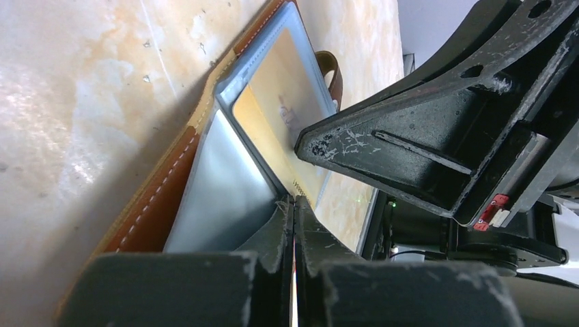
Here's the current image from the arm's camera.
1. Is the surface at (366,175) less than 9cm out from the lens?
no
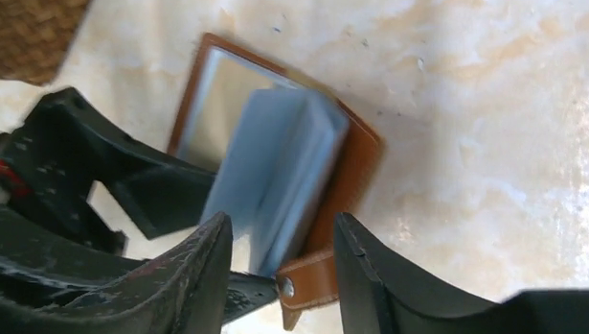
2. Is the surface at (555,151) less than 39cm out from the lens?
yes
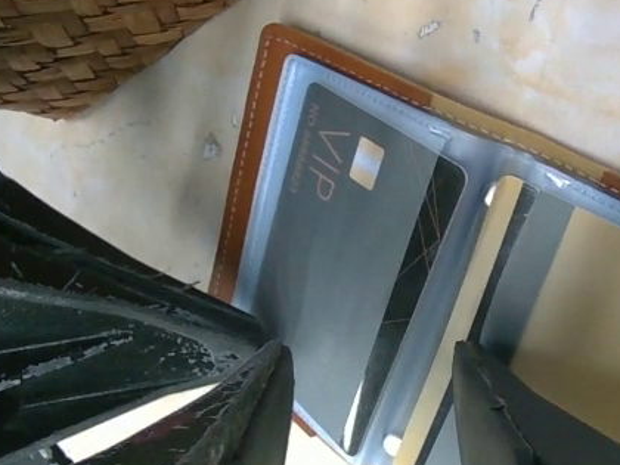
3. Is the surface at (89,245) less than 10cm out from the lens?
no
